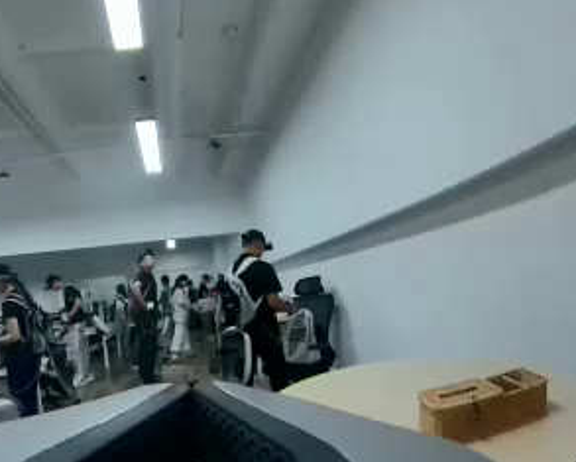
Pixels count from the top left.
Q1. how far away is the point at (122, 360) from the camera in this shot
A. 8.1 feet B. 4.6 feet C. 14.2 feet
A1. C.

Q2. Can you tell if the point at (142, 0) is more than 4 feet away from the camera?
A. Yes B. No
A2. A.

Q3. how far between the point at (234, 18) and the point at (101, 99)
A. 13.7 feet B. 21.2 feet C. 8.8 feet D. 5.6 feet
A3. D.

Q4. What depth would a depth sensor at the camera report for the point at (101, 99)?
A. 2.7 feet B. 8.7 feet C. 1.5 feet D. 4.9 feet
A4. B.

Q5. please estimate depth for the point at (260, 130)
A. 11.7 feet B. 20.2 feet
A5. A.

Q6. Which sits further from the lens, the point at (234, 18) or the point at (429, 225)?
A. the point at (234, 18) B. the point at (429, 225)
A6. A.

